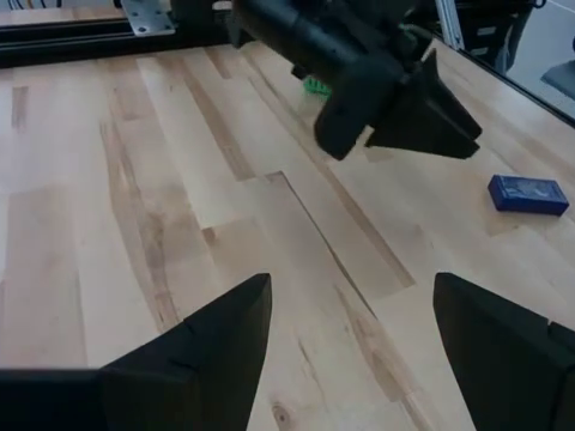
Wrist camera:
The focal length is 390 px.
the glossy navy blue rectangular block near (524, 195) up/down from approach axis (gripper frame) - Down: 43 mm
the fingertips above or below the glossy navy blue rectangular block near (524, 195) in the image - Below
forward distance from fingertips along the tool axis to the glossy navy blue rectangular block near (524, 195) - 235 mm
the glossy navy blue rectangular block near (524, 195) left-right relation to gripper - Right
